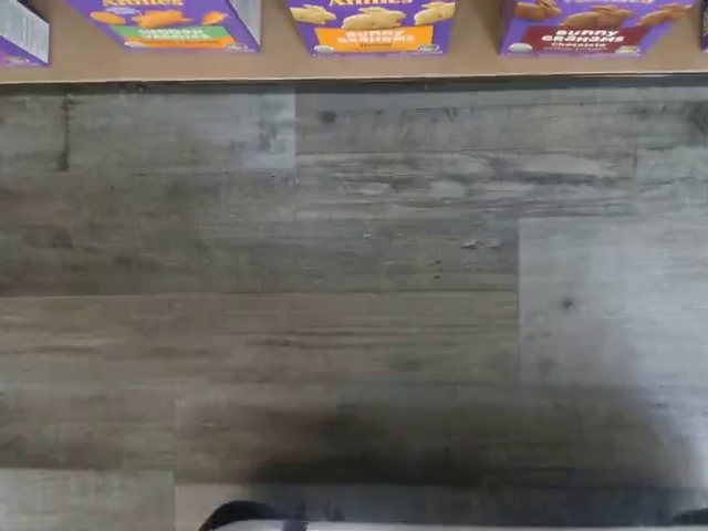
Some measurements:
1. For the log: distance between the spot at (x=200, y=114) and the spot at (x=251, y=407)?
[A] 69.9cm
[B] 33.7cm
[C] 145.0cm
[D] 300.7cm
B
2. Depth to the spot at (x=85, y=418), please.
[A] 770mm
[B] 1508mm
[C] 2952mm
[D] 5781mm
A
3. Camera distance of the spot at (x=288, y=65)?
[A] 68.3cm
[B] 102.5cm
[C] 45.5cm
A
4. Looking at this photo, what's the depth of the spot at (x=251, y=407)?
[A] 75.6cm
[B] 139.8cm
A
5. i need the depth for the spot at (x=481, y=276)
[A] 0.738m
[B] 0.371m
A
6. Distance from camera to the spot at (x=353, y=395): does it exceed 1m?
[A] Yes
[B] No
B
